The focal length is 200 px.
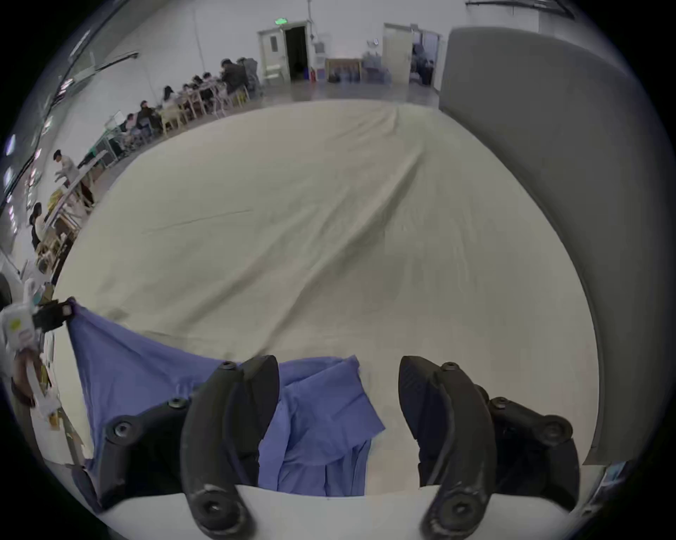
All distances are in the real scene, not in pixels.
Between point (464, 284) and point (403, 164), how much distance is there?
288 mm

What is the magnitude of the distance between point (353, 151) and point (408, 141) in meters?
0.173

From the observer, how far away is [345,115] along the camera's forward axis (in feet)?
1.913

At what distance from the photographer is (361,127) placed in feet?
1.660

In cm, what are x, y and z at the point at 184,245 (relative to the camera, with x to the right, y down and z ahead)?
(-27.5, -4.5, 28.8)

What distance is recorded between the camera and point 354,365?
183mm

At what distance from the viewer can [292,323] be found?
0.712ft

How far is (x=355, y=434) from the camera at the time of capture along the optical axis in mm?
151

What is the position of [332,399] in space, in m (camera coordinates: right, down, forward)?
(-0.005, 0.123, 0.164)

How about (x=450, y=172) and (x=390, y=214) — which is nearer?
(x=390, y=214)

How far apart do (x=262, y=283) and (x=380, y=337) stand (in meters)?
0.159

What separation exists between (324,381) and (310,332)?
0.190ft

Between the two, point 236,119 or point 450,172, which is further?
point 236,119

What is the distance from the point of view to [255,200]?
1.088 ft

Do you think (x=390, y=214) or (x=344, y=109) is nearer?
(x=390, y=214)

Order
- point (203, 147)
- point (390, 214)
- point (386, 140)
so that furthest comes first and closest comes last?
point (203, 147) → point (386, 140) → point (390, 214)

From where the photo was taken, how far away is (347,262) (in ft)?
0.840

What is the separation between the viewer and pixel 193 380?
0.170 meters

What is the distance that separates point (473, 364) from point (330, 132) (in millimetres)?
618

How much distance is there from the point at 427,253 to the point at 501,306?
0.434ft

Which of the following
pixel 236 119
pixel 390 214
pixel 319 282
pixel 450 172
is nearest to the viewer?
pixel 319 282

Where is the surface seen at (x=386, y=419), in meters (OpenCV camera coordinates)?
(0.049, 0.151, 0.162)

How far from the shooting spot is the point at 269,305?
0.751 ft
